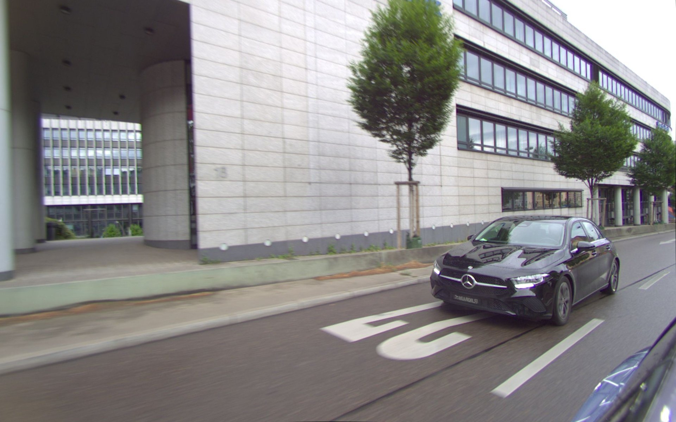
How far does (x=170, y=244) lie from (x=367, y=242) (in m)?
8.07

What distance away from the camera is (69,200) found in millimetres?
71137

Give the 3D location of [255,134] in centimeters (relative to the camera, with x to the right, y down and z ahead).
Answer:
(-260, -233, 1160)

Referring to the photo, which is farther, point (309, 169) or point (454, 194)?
point (454, 194)

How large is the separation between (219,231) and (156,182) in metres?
5.67

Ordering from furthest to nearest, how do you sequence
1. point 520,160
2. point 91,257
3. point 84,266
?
point 520,160, point 91,257, point 84,266

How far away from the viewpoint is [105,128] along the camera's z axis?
7311 cm

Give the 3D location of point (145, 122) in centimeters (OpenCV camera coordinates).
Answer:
(-810, -351, 1502)

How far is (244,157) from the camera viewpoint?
446 inches

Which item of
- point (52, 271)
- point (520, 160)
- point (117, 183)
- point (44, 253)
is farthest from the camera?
point (117, 183)

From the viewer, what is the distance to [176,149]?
1419cm

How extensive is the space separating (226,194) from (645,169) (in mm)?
33621

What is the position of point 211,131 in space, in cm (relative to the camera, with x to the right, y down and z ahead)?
(-373, -224, 1073)

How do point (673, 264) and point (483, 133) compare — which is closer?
point (673, 264)

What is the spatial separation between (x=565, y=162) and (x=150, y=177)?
22.0 metres

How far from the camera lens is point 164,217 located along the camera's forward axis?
14.4 meters

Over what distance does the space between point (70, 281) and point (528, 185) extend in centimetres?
2457

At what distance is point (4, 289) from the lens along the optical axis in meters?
7.18

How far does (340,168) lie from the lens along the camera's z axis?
13789 mm

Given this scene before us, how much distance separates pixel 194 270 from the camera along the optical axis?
9247 mm

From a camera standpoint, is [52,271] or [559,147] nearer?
[52,271]

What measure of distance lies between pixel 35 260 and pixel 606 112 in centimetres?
2635

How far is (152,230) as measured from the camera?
581 inches
